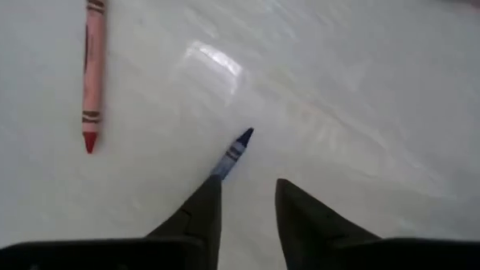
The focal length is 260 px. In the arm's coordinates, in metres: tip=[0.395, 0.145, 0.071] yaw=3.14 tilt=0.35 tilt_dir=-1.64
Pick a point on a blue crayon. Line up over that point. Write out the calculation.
Blue crayon: pixel (232, 154)
Where the gripper would land: (240, 175)
Gap right in the image ≈ -0.005 m
Gap up in the image ≈ 0.013 m
Image right, in the arm's axes = (cos(yaw), sin(yaw)) = (cos(3.14), sin(3.14)) = (-1.000, 0.002)
Image up, in the arm's axes = (-sin(yaw), cos(yaw)) = (-0.002, -1.000)
Move = gap right × image right + gap up × image up = -0.005 × (-1.000, 0.002) + 0.013 × (-0.002, -1.000) = (0.005, -0.013) m
Target = tip + move = (0.395, 0.145) + (0.005, -0.013) = (0.400, 0.132) m
Distance to move = √(0.005² + (-0.013)²) = 0.014 m
Lined up to begin with (within 0.02 m)? 0.014 < 0.02, so yes
